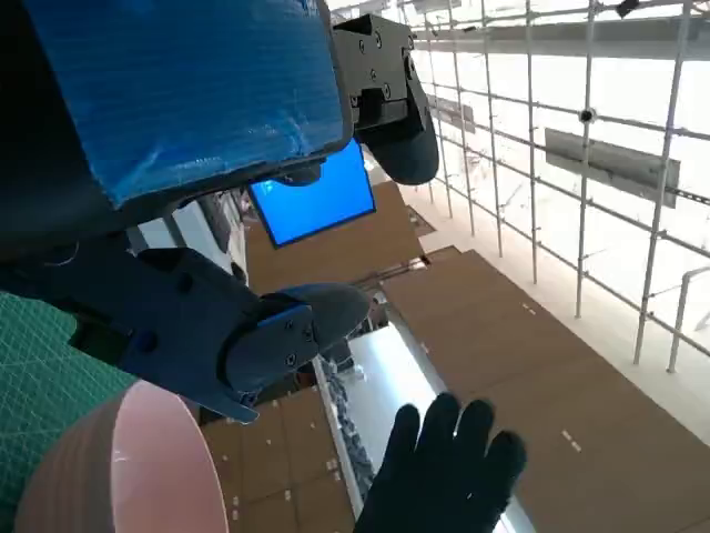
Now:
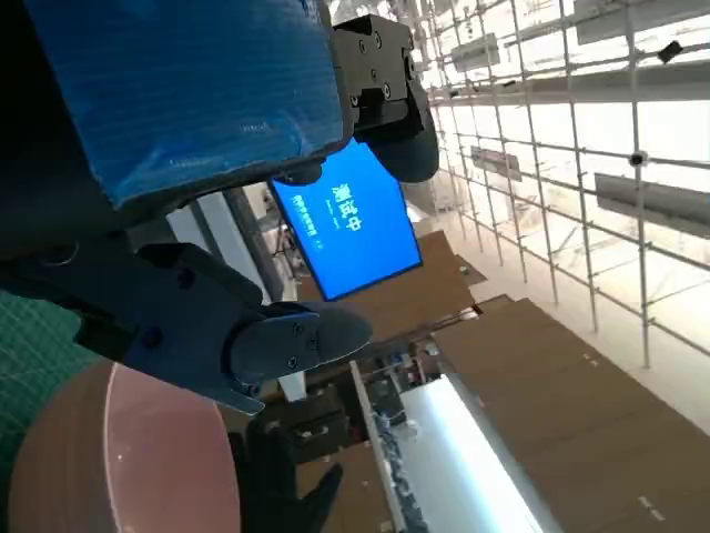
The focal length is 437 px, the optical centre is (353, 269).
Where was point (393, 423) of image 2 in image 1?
[340, 369]
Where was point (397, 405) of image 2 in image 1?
[345, 352]
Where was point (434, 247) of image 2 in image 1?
[386, 196]
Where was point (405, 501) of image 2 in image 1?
[350, 441]
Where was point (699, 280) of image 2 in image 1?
[632, 236]
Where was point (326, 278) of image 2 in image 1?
[276, 223]
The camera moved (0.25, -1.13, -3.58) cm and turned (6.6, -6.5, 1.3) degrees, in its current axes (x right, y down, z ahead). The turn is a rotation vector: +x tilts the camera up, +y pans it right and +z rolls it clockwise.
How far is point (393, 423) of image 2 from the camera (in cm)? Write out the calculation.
In image 1: (340, 369)
Lens distortion: small
With the camera's turn undone = (340, 369) rotated by (-6.6, 6.5, -1.3) degrees = (393, 424)
Disparity in y = 424 - 423 = 1 px, too small to triangulate
Depth by eye ~ 307.2 cm
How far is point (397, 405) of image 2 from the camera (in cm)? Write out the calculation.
In image 1: (345, 352)
Lens distortion: small
With the camera's turn undone = (345, 352) rotated by (-6.6, 6.5, -1.3) degrees = (398, 406)
Disparity in x = 398 - 397 = 1 px, too small to triangulate
Depth by eye ~ 318.8 cm
